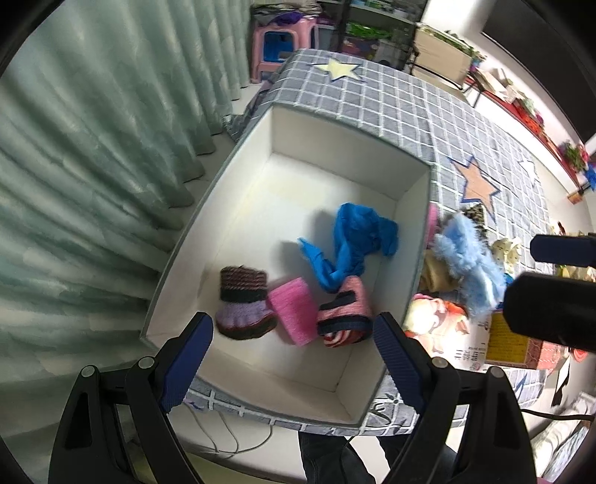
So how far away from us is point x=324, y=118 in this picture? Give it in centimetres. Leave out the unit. 22.0
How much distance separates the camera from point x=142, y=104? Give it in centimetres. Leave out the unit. 44.1
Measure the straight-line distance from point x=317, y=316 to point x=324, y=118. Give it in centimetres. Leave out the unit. 21.2
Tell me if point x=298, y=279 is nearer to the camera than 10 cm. No
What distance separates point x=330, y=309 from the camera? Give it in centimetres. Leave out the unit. 20.8
